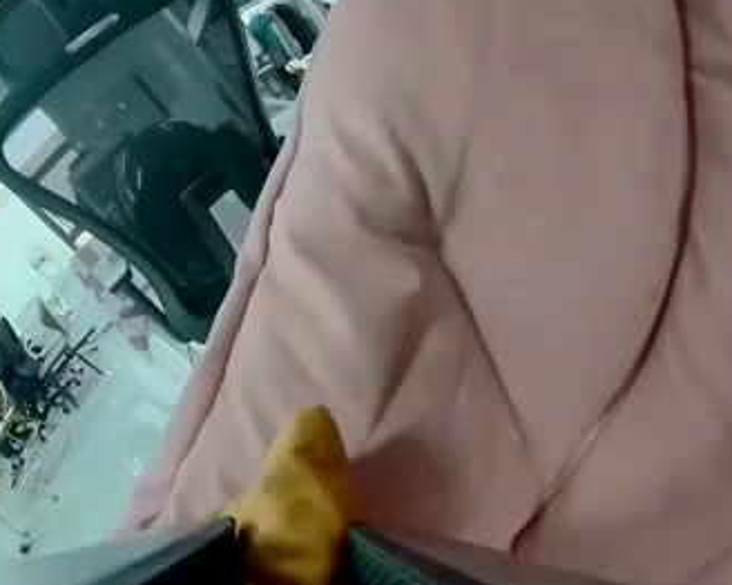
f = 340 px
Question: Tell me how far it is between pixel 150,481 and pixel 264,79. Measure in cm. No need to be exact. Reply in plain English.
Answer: Somewhere around 430 cm.

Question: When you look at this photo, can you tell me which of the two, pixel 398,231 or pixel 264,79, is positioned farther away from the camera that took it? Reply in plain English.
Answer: The more distant is pixel 264,79.

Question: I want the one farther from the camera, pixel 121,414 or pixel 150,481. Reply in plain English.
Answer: Pixel 121,414, it's more distant.

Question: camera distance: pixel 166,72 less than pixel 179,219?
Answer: yep

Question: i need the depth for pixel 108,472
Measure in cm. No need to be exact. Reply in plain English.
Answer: About 135 cm from the camera.

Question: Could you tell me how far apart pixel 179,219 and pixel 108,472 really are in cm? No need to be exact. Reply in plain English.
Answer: 174 cm

